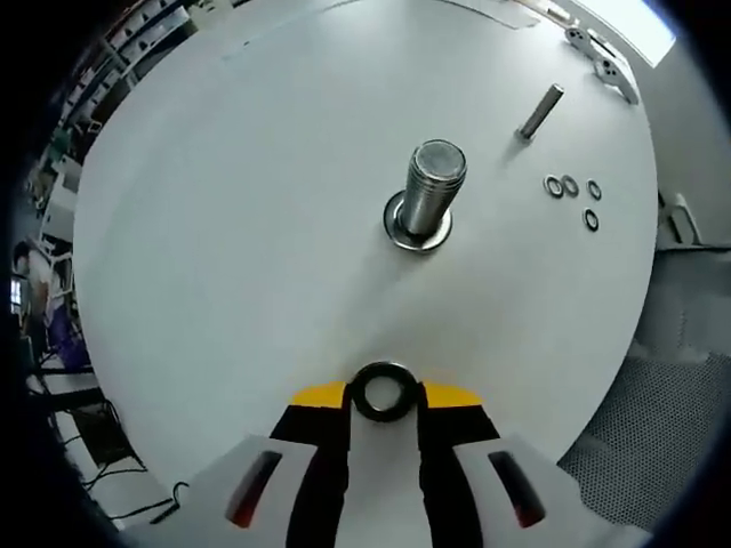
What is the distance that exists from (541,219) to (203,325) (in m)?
0.240

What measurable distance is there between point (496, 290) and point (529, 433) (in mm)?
105

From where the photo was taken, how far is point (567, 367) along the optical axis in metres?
0.121

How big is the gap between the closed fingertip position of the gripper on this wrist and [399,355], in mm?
16

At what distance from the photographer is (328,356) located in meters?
0.127

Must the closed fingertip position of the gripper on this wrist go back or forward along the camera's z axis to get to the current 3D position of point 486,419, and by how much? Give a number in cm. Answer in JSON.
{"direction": "back", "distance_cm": 5.6}

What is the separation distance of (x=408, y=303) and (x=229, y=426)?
0.150 metres

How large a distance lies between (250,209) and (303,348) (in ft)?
0.315

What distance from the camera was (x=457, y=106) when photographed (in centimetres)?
14.9

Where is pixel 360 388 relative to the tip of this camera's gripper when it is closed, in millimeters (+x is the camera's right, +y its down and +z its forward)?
(-8, 9, -4)

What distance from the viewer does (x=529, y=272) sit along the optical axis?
0.130m

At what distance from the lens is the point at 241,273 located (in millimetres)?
134

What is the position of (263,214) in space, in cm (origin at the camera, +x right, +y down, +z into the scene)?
(-7.5, -4.1, 13.9)

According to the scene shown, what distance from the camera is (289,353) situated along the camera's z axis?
0.127 metres

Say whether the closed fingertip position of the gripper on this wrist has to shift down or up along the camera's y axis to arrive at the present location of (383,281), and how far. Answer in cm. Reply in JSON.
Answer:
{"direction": "up", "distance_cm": 4.9}

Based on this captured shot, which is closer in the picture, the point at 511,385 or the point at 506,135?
the point at 511,385

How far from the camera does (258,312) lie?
5.14 inches

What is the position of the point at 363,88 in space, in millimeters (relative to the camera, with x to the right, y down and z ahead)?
(-13, -155, 153)

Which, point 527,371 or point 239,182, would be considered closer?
point 527,371

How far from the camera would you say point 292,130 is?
0.485 ft

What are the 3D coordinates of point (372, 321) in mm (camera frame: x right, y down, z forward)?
(-4, 23, 129)

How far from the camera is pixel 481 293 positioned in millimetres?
129

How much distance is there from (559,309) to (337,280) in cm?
14.3

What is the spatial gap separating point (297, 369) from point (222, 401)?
0.068 meters
